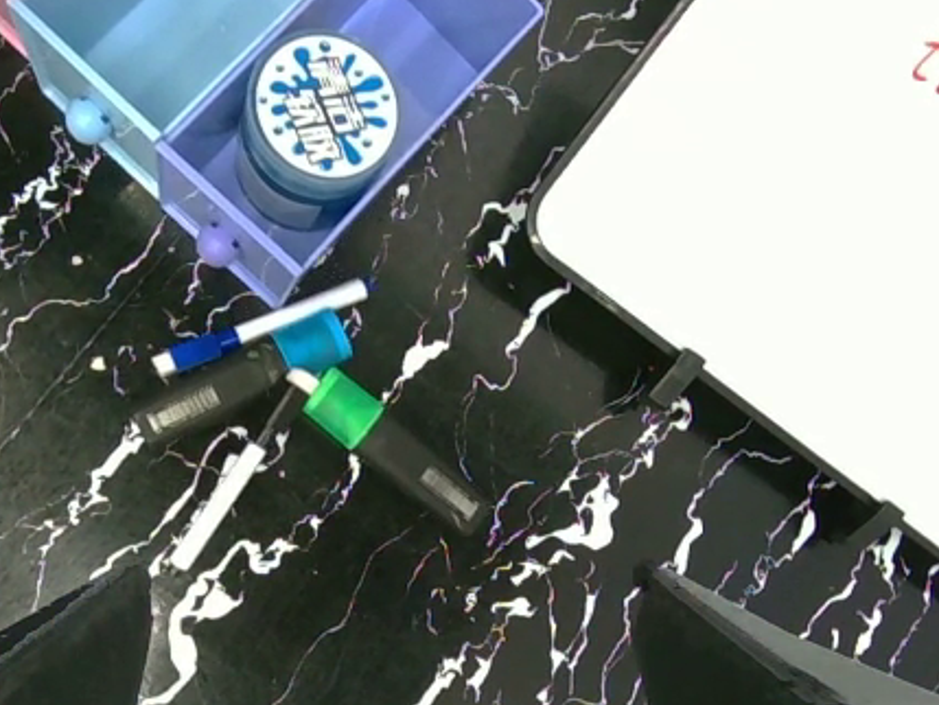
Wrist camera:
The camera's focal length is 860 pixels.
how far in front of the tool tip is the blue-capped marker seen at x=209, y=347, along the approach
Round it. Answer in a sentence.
The approach-axis offset between the TCP and the blue-capped marker seen at x=209, y=347 is 9 inches.
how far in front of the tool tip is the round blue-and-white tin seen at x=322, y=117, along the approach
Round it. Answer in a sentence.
The approach-axis offset between the TCP and the round blue-and-white tin seen at x=322, y=117 is 10 inches.
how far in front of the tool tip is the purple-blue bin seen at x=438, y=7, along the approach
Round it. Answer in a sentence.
The approach-axis offset between the TCP and the purple-blue bin seen at x=438, y=7 is 14 inches.
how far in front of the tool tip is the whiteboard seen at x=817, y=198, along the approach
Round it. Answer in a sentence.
The approach-axis offset between the TCP and the whiteboard seen at x=817, y=198 is 11 inches.
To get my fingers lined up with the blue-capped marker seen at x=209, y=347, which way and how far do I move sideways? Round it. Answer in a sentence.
The side-to-side move that centers the gripper on the blue-capped marker seen at x=209, y=347 is 3 inches left.
